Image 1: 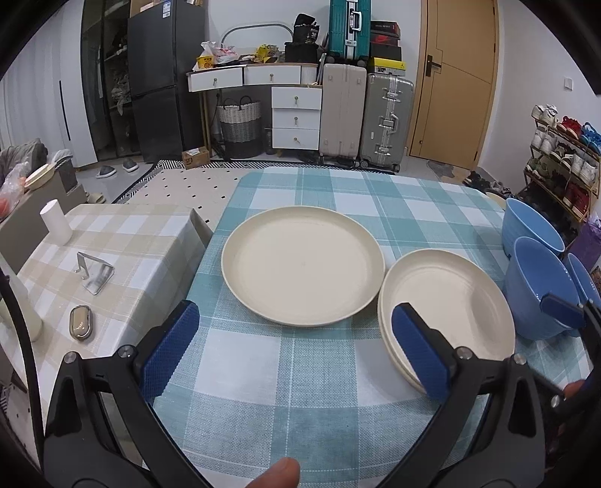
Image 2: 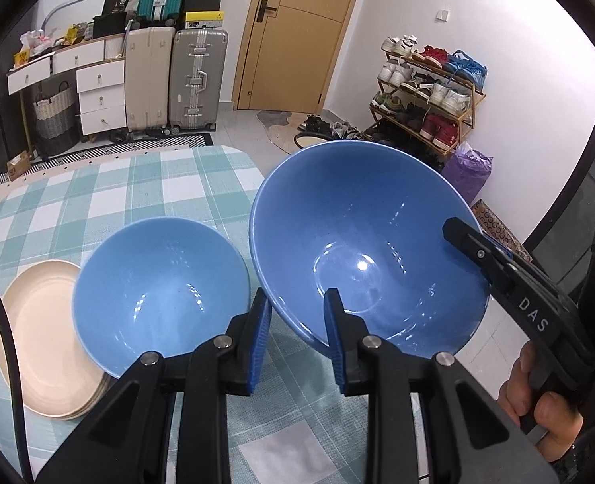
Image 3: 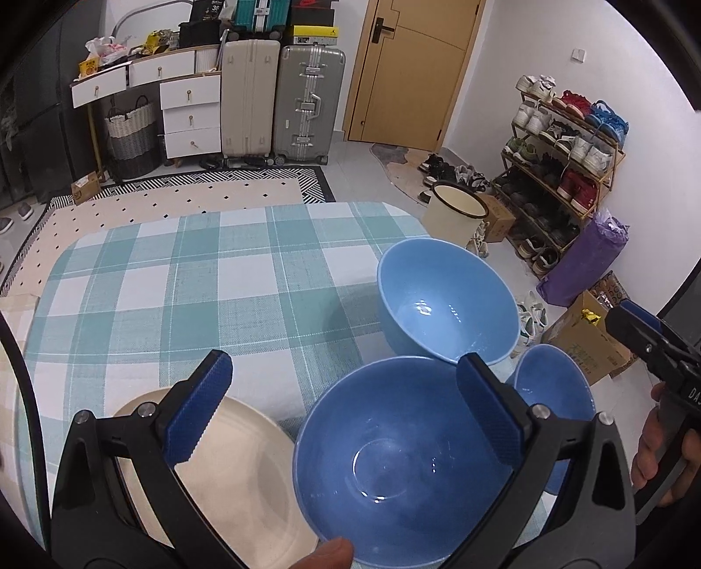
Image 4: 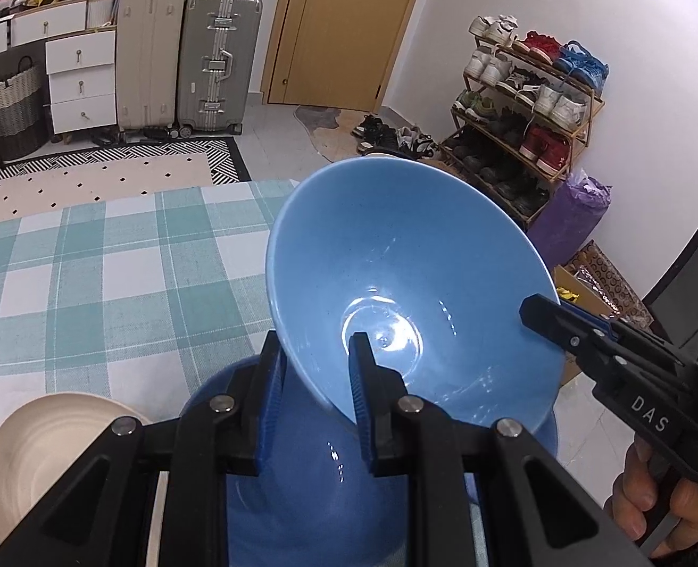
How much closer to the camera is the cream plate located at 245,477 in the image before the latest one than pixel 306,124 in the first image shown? 163.7 centimeters
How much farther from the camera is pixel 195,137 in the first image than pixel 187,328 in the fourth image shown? 171.4 centimeters
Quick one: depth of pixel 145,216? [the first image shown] ~61.2 centimeters
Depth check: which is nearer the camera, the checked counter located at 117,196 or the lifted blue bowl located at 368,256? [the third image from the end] the lifted blue bowl
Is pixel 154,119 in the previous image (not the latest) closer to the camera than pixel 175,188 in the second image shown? no
